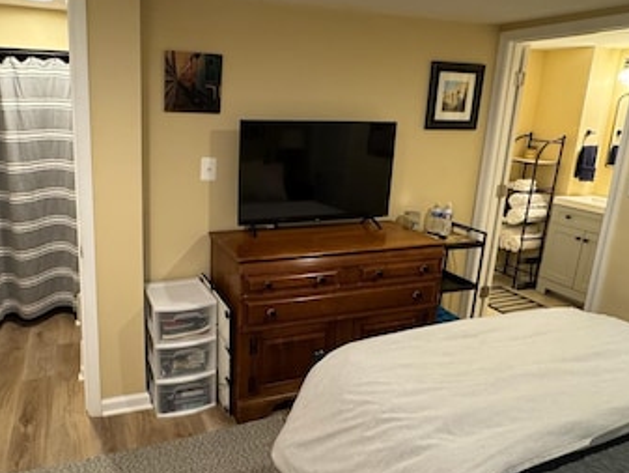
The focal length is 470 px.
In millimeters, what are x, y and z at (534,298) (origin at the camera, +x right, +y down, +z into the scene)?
(1871, 524, 4648)

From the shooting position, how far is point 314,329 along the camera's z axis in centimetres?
257

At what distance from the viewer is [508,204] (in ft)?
15.1

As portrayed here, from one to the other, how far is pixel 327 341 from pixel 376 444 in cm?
117

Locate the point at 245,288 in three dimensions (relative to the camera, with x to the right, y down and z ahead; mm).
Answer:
(-362, 250, 2306)

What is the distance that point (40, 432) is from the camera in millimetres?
2234

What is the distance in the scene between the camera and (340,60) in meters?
2.85

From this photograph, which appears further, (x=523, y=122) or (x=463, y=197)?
(x=523, y=122)

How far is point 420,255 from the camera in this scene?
9.04ft

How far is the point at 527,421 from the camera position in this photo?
1.51m

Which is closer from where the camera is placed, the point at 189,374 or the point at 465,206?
the point at 189,374

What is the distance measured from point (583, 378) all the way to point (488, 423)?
472mm

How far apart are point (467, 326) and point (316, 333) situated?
2.65 feet

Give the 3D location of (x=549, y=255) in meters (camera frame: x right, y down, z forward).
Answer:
(2.00, 0.14, 4.66)

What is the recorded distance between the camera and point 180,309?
7.66 feet

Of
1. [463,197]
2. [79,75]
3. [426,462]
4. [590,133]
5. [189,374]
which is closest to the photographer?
[426,462]

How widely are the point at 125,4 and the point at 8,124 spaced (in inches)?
59.0

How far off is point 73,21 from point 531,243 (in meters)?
4.25

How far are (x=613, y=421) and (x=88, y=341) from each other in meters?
2.14

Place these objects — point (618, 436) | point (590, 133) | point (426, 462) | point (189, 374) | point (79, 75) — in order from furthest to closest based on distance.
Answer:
point (590, 133) → point (189, 374) → point (79, 75) → point (618, 436) → point (426, 462)

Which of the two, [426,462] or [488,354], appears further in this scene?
[488,354]

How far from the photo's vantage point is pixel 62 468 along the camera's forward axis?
6.66 ft

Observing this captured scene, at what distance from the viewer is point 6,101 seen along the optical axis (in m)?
2.77
